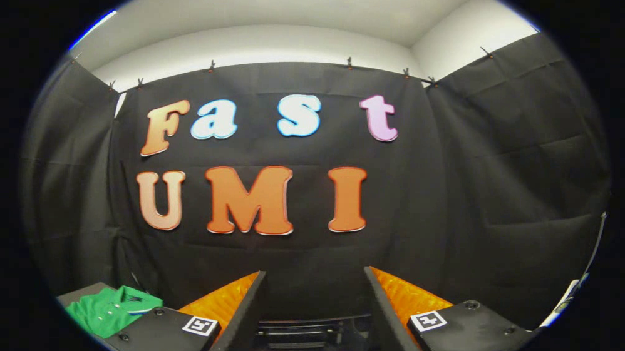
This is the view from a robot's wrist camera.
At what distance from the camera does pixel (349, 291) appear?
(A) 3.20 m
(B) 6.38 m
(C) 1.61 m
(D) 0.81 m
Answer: (D)
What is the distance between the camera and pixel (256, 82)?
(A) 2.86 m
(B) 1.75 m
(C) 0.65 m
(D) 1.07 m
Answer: (D)
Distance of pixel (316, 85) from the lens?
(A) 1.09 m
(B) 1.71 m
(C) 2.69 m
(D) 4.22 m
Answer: (A)
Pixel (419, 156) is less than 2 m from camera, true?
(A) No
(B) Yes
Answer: (B)
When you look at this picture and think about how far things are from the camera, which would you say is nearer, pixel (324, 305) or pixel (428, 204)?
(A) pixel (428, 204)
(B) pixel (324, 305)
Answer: (B)
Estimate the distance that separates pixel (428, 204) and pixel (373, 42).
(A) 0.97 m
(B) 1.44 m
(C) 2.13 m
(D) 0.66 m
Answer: (C)
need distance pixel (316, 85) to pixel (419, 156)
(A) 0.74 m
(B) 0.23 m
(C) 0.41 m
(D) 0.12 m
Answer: (A)
